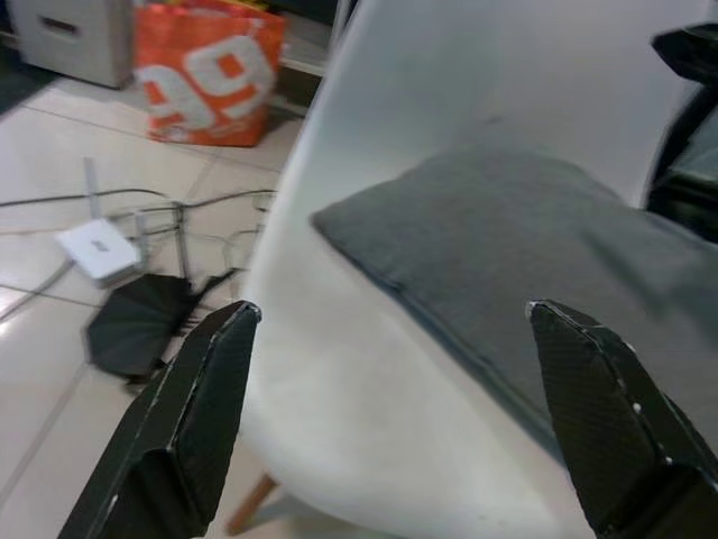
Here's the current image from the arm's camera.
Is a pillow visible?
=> yep
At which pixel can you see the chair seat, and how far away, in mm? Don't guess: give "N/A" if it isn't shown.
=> (x=369, y=427), 383 millimeters
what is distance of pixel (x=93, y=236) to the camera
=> 863 millimeters
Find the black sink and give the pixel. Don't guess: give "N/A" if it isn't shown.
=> N/A
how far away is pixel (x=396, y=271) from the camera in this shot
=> 457 millimeters
